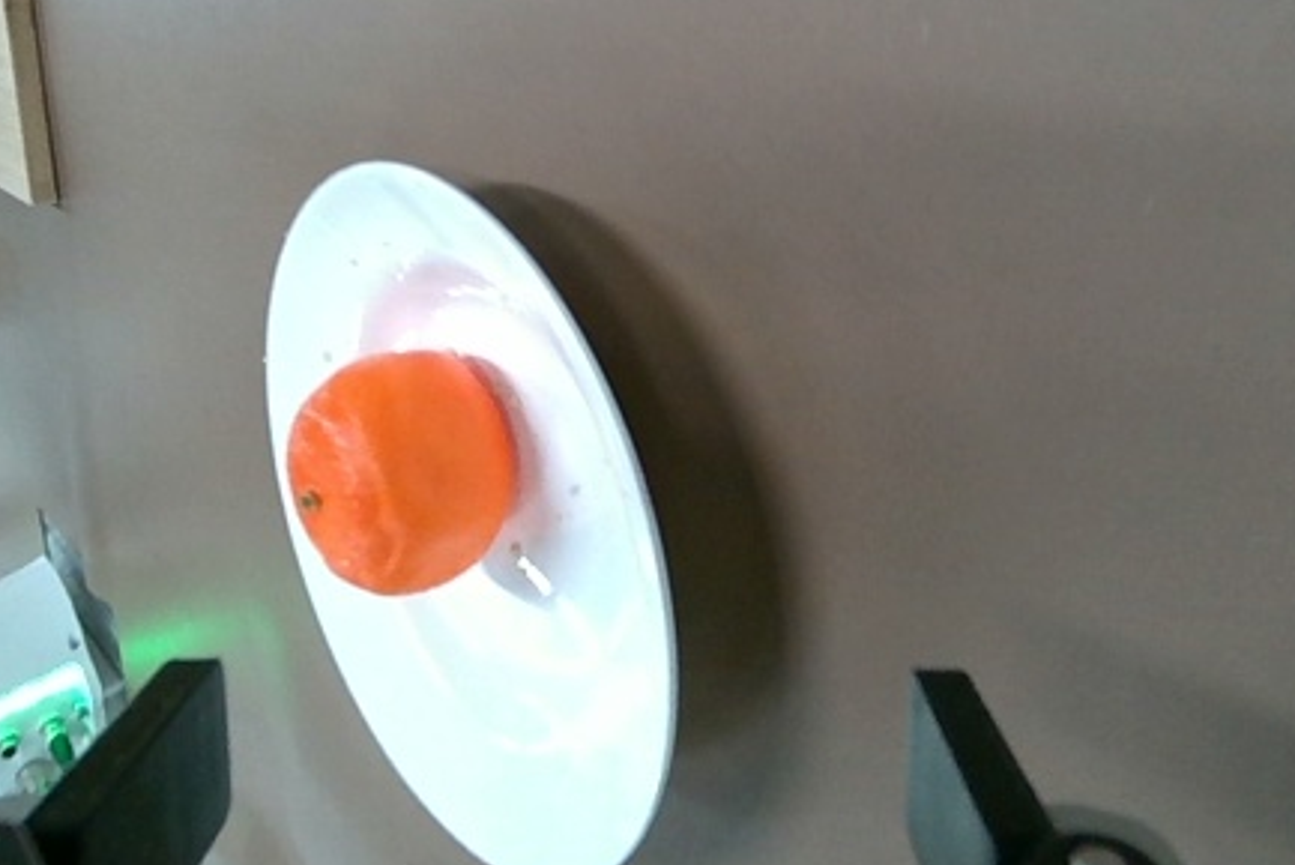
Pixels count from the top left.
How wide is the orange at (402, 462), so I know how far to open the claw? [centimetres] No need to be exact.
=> 7 cm wide.
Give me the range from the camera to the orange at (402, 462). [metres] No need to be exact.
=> Depth: 0.34 m.
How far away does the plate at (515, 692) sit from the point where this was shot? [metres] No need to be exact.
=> 0.38 m, roughly.
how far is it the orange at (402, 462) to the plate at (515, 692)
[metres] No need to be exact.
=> About 0.10 m, straight-line.
